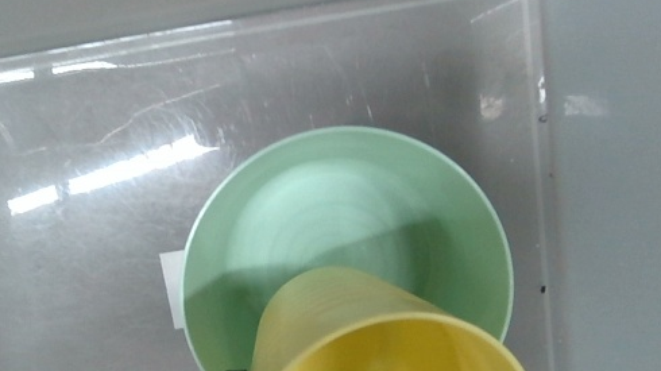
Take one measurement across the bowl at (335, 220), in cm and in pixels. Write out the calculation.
Real size ≈ 12.3 cm
Edges: (179, 271), (499, 221)
Size in pixels = √((499 - 179)² + (271 - 221)²) = 324 px
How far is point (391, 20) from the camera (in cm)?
21.4
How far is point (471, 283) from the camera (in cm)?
21.1
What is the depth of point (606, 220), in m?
0.205
